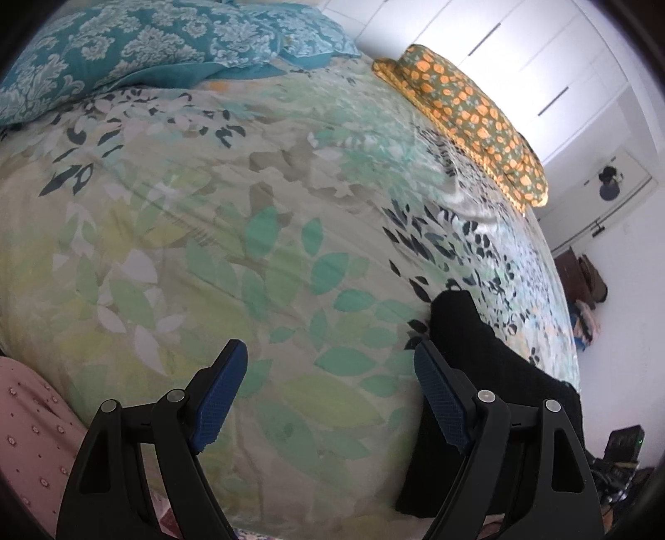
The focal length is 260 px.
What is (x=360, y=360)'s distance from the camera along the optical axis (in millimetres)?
218

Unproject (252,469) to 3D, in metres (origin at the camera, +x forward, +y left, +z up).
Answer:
(0.128, 0.051, -0.129)

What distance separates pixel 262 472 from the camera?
5.11 inches

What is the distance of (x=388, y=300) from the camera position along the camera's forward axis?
0.895 feet

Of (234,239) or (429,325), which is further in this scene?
(429,325)

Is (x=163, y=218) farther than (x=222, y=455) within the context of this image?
Yes

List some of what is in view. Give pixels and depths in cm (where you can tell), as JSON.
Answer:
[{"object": "orange-flowered pillow", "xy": [470, 121], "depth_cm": 77.7}, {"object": "pants", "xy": [491, 366]}, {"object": "bedspread", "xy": [249, 249], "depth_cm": 22.1}]

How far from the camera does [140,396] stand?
0.381 feet

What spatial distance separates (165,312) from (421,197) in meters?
0.455

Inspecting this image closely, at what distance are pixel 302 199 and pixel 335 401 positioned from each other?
0.707 feet

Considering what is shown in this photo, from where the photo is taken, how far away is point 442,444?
6.87 inches

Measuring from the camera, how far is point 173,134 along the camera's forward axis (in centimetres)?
23.8

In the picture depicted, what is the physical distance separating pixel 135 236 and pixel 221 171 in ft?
0.397

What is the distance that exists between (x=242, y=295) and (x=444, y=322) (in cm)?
21.3

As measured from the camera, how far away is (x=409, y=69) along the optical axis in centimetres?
72.2

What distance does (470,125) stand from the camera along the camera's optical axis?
79.1cm

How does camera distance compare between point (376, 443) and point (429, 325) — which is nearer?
point (376, 443)

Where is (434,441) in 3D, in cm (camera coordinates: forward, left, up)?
(18.1, -9.5, -15.1)
